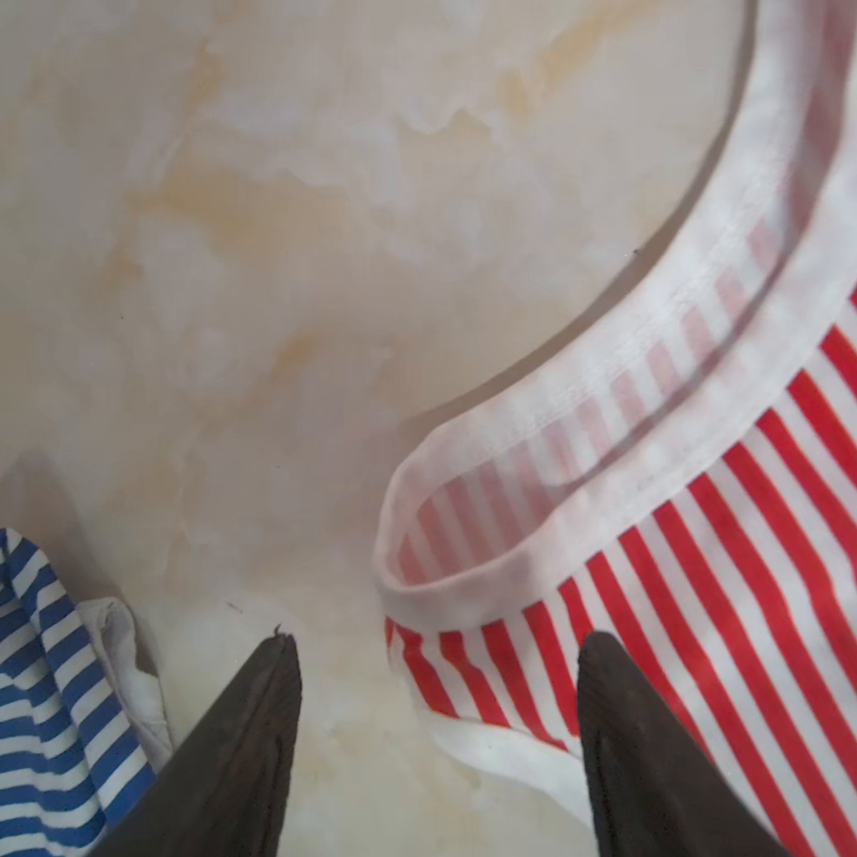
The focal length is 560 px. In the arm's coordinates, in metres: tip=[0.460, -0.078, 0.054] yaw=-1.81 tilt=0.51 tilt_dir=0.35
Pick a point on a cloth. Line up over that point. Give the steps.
Cloth: pixel (854, 470)
Spot straight below the gripper: (476, 576)
Offset right in the image ~ 0.079 m
Offset up in the image ~ 0.028 m
Image right, in the arm's axes = (cos(yaw), sin(yaw)) = (cos(-1.81), sin(-1.81)) = (-0.237, -0.972)
Image up, in the arm's axes = (-sin(yaw), cos(yaw)) = (0.972, -0.237)
Move = offset right * image right + offset up * image up = 0.079 * (-0.237, -0.972) + 0.028 * (0.972, -0.237) = (0.008, -0.083) m
Target = tip + move = (0.460, -0.078) + (0.008, -0.083) = (0.468, -0.161) m
Length of the move = sqrt(0.008**2 + (-0.083)**2) = 0.083 m
Already lined up (within 0.02 m)? 0.083 >= 0.02, so no
